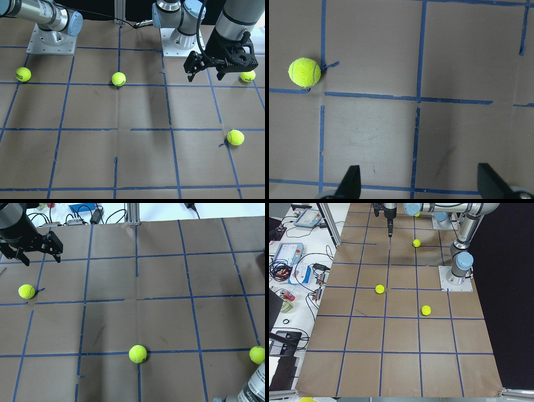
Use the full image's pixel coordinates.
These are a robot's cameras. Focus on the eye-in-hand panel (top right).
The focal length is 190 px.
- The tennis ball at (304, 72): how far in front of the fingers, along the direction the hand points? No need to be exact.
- 0.26 m
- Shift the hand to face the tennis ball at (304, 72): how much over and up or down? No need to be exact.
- left 0.23 m, then up 0.09 m
